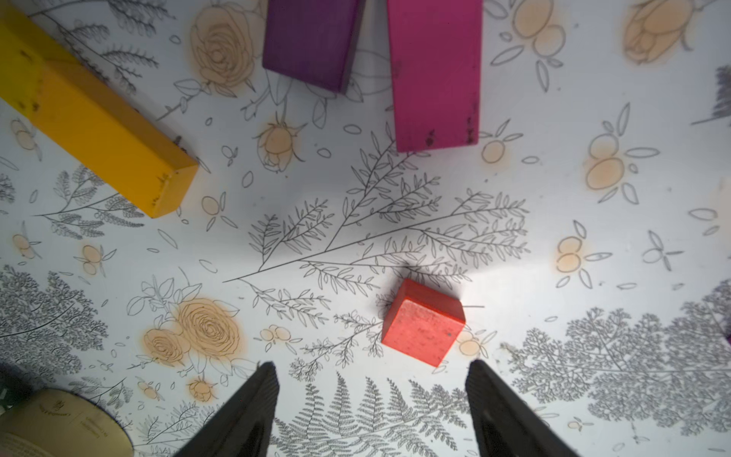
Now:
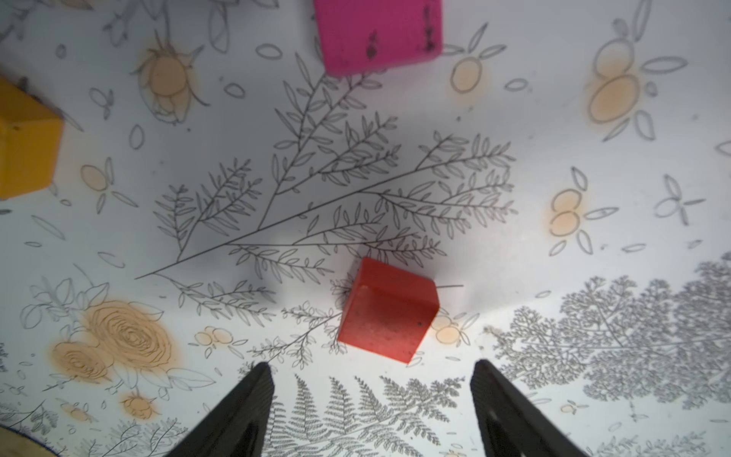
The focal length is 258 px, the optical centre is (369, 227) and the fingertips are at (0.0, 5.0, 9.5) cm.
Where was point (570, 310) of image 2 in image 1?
[574, 334]
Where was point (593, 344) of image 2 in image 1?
[595, 366]
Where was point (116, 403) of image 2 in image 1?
[183, 385]
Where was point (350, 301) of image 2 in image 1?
[392, 311]
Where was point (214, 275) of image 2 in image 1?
[285, 284]
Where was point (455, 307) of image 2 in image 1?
[477, 324]
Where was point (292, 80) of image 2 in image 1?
[366, 148]
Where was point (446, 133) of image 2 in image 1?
[476, 190]
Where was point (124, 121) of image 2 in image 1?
[241, 168]
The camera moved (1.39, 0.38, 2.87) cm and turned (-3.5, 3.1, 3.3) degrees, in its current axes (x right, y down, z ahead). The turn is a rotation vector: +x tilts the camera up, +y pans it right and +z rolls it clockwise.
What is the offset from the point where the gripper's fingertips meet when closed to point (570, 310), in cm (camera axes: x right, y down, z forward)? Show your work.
Match in image 1: (574, 334)
Lens distortion: small
Corrected for the turn = (574, 334) rotated by (3.5, -3.1, -3.3) degrees = (553, 301)
Shift in x = 553 − 570 = -17 px
Pixels from centre = 553 − 369 = 184 px
Depth = (focal length × move right − pixels from centre × move ahead) / shift = (258 × 1.39 − 184 × 2.87) / (-17) = (358.62 − 528.08) / (-17) = -169.46 / (-17) = 10.0 cm
Right of the camera ≈ 7.8 cm
Down from the camera ≈ 3.0 cm
Offset = (right, down, depth) − fingertips = (7.8, 3.0, 10.0) − (0.0, 5.0, 9.5) = (7.8, -2.0, 0.5) cm
Between the fingers? no
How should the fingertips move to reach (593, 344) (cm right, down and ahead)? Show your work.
Match in image 1: (595, 366)
Lens distortion: small
Corrected for the turn = (595, 366) rotated by (3.5, -3.1, -3.3) degrees = (572, 329)
Shift in x = 572 − 593 = -21 px
Pixels from centre = 572 − 369 = 203 px
Depth = (focal length × move right − pixels from centre × move ahead) / shift = (258 × 1.39 − 203 × 2.87) / (-21) = (358.62 − 582.61) / (-21) = -223.99 / (-21) = 10.7 cm
Right of the camera ≈ 9.3 cm
Down from the camera ≈ 4.6 cm
Offset = (right, down, depth) − fingertips = (9.3, 4.6, 10.7) − (0.0, 5.0, 9.5) = (9.3, -0.4, 1.2) cm
Between the fingers? no
